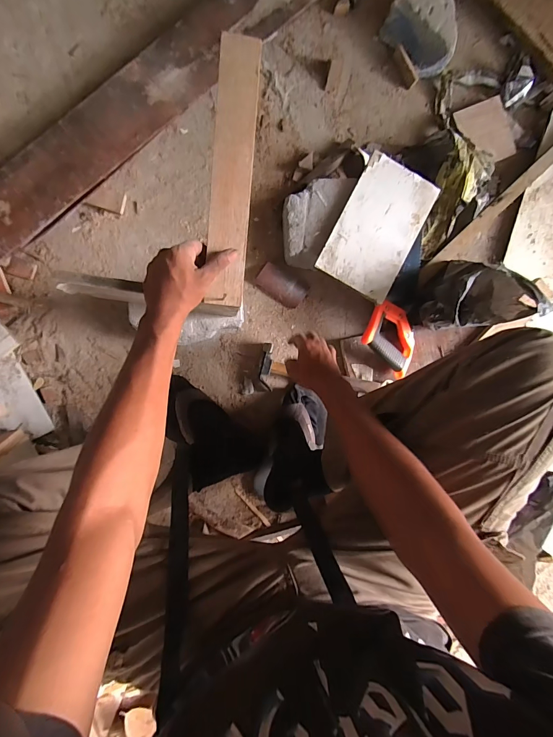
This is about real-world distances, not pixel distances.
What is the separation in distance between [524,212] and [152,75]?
31.44 inches

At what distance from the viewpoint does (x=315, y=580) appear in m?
0.391

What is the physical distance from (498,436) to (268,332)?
445 millimetres

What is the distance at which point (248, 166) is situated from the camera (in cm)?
46.3

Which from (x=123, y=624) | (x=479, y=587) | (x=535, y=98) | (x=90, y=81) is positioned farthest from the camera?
(x=535, y=98)

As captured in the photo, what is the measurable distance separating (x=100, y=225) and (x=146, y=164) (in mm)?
151

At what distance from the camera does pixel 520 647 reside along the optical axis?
222 mm

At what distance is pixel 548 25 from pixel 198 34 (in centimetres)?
71.8

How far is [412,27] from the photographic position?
0.669 meters

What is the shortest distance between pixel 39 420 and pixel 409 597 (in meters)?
0.673

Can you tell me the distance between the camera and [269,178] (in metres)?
0.701

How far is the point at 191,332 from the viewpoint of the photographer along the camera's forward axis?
2.089 feet

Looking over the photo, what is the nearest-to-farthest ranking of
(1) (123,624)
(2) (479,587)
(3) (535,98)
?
1. (2) (479,587)
2. (1) (123,624)
3. (3) (535,98)

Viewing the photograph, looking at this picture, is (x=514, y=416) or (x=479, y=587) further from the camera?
(x=514, y=416)

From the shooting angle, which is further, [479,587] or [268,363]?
[268,363]

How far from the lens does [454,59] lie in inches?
29.65

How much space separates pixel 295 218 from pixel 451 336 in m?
0.411

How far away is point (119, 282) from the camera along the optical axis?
47.2 cm

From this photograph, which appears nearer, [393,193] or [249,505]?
[393,193]

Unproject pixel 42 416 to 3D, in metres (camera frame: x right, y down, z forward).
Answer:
(-0.443, 0.091, 0.653)

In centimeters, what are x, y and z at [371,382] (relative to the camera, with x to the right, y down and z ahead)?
(19.4, 2.9, 70.7)

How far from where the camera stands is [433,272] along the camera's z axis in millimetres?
741

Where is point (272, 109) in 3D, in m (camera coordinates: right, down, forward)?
(-0.008, -0.522, 0.695)
